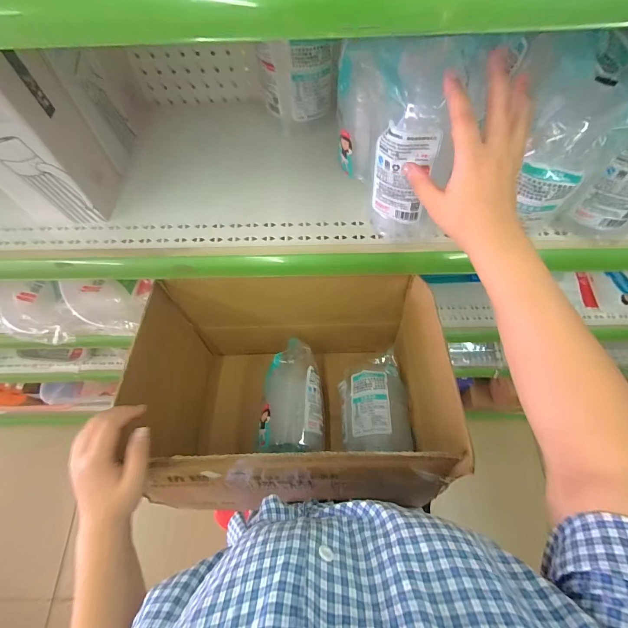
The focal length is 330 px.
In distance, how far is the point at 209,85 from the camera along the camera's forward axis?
588 mm

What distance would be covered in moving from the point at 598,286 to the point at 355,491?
0.68 m

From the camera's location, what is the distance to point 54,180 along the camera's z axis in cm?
41.4

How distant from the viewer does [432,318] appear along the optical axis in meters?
0.47

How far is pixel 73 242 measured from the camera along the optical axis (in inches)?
18.21

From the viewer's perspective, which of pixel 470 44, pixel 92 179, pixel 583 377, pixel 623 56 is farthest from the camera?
pixel 92 179

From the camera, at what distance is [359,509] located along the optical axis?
1.011 ft

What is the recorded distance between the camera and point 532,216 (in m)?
0.38

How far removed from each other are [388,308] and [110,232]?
443mm

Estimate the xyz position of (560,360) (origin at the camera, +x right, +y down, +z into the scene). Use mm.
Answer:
(205, 39, 275)

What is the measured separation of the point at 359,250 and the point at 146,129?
435 millimetres

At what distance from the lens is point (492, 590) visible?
0.693 feet

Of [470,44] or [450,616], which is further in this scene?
[470,44]

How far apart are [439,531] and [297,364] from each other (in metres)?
0.40

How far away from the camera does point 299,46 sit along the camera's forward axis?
0.44m

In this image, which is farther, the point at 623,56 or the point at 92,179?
the point at 92,179

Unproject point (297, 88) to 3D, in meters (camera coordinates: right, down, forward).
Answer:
(-0.024, -0.330, 0.485)

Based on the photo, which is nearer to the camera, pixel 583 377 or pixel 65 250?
pixel 583 377

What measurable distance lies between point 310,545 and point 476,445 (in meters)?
0.75

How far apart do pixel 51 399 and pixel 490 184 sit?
1458mm

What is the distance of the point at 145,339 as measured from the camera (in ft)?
1.56

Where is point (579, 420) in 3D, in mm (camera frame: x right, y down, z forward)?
(217, 87, 271)

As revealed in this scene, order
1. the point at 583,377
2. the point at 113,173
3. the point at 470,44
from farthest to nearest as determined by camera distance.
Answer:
the point at 113,173
the point at 470,44
the point at 583,377
